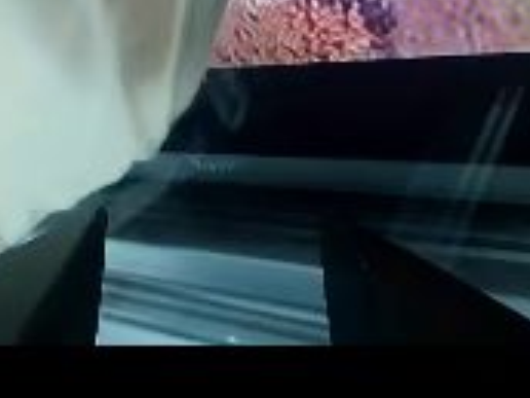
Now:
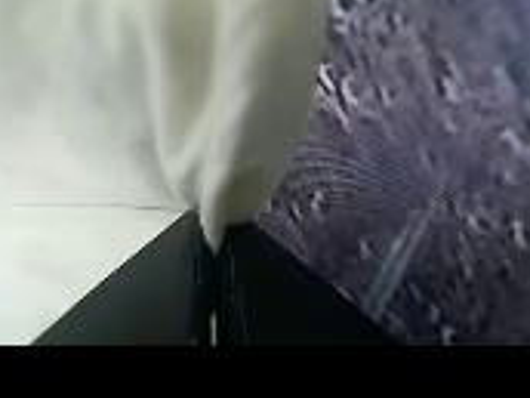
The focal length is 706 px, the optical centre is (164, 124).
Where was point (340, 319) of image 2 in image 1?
on the gripper
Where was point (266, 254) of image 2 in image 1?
on the gripper
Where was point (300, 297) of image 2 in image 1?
on the gripper
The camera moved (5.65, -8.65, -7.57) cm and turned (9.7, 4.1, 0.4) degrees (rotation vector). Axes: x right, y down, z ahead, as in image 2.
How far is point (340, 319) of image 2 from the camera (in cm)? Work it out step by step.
Match in image 1: it moves with the camera, so can't triangulate
Depth ≈ 10.9 cm
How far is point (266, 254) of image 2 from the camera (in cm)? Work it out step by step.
Match in image 1: it moves with the camera, so can't triangulate
Depth ≈ 13.6 cm
